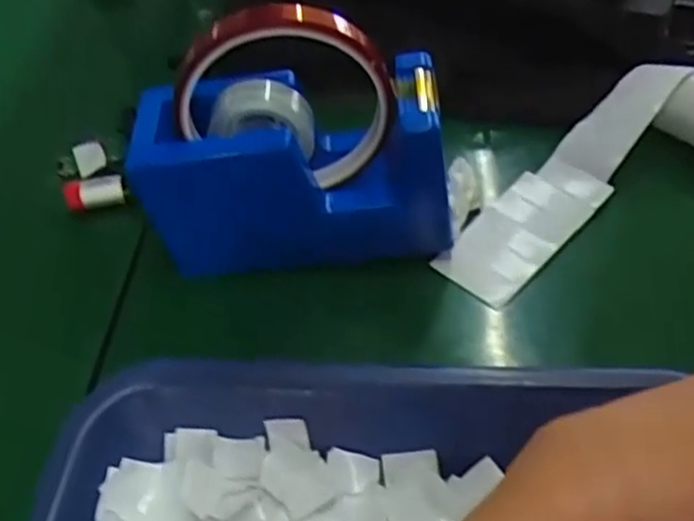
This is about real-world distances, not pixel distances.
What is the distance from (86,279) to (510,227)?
9.65 inches

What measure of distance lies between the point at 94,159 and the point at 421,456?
0.802 ft

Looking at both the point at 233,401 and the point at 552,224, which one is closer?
the point at 233,401

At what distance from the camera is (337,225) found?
31.7 centimetres

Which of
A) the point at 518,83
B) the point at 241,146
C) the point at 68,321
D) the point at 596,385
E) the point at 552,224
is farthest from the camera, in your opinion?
the point at 68,321

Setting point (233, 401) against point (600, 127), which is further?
point (600, 127)

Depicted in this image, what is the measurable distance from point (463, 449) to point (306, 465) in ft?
0.192

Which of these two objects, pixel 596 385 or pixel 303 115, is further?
pixel 303 115

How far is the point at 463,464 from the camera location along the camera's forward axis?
0.267 m

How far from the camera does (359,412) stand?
0.270 m

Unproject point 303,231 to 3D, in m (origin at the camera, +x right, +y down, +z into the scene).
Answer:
(-0.019, -0.013, 0.320)

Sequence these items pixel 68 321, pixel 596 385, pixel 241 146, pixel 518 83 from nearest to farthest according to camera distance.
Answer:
pixel 596 385, pixel 241 146, pixel 518 83, pixel 68 321

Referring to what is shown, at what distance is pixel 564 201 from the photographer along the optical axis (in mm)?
348

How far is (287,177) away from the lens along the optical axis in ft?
0.968

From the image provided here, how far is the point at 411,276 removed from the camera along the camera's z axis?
344mm

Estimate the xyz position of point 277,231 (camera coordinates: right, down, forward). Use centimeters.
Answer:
(-3.1, -1.3, 31.9)

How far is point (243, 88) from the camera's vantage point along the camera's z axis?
299 millimetres

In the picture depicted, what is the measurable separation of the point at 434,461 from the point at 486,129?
0.670ft

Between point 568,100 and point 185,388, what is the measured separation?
0.815 feet

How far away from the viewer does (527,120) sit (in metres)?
0.397

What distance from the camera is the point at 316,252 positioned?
0.330m

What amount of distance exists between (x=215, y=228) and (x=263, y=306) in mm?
61

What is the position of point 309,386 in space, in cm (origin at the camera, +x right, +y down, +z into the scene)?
(-1.4, 4.7, 27.1)
